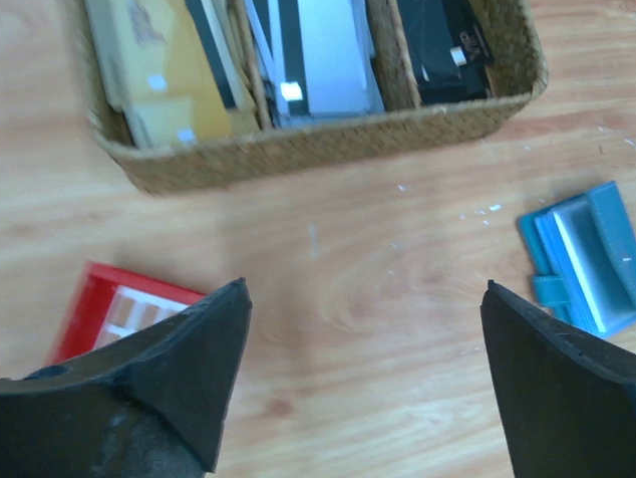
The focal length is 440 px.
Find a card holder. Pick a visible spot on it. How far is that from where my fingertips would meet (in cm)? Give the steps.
Where the fingertips would meet: at (365, 292), depth ≈ 14.9 cm
Card holder: at (594, 284), depth ≈ 29.1 cm
Forward = object depth − fingertip depth = 29.1 − 14.9 = 14.2 cm
Right of the fingertips ≈ 15.3 cm
Down from the fingertips ≈ 1.2 cm
Straight-line distance = √(forward² + right² + down²) = √(14.2² + 15.3² + 1.2²) = 20.9 cm
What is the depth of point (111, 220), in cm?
25.9
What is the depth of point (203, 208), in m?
0.27
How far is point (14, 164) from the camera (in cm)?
25.2
